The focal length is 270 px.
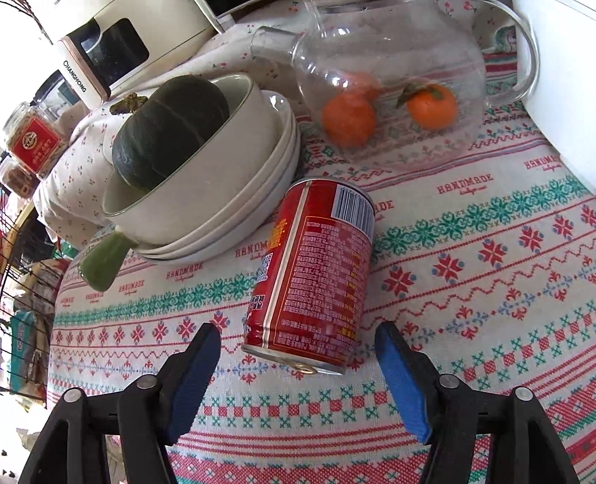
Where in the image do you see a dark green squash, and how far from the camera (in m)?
(167, 126), 0.154 m

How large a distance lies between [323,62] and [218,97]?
0.08 m

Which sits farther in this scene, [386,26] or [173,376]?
[386,26]

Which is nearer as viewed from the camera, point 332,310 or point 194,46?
point 332,310

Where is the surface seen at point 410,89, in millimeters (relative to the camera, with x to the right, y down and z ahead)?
(78, -113, 159)

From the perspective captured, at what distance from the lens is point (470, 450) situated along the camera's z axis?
3.7 centimetres

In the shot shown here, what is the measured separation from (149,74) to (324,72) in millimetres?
267

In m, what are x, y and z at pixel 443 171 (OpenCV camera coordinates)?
(0.096, -0.053, 0.161)

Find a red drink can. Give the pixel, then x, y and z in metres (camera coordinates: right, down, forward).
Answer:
(317, 275), at (0.007, 0.010, 0.112)

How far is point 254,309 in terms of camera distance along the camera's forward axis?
0.375 ft

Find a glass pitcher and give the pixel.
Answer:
[390,75]

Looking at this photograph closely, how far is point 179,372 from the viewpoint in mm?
65

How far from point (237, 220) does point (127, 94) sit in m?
0.27

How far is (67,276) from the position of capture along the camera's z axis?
291 mm

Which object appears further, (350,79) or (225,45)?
(225,45)

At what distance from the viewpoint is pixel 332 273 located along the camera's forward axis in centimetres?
11.4

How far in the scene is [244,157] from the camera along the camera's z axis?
0.16 m

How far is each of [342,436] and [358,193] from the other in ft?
0.40

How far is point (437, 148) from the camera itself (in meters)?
0.17

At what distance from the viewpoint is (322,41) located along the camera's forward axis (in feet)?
0.44
